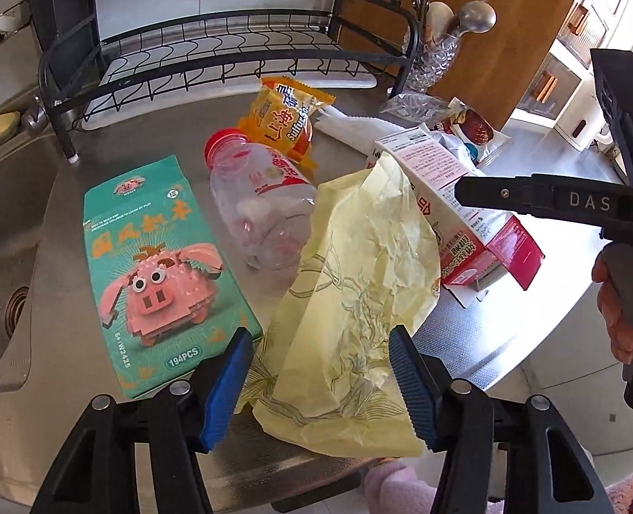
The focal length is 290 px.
Prompt: Depth order question: does pixel (198, 55) come after pixel (207, 380) going away from the camera?
Response: Yes.

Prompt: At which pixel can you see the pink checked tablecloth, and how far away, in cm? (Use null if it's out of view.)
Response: null

Prompt: Can you measure pixel (199, 381) to pixel (90, 275)? Measure in cm. No need to be exact.
Response: Around 11 cm.

